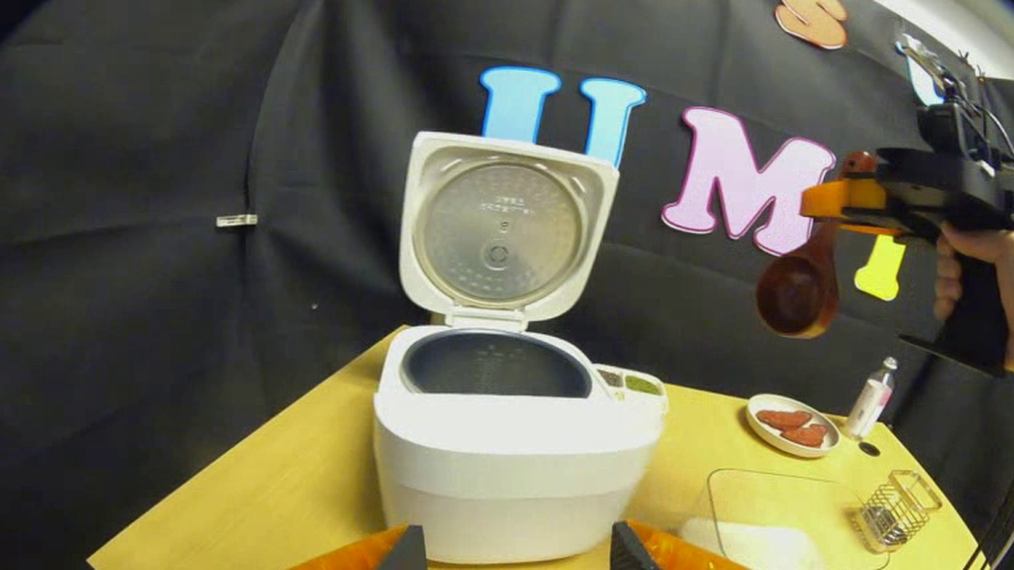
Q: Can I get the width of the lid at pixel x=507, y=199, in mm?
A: Somewhere near 241 mm.
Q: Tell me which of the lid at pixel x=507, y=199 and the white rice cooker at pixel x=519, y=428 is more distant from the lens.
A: the lid
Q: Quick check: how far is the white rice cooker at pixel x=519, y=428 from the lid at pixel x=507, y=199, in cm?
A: Somewhere around 31.5 cm.
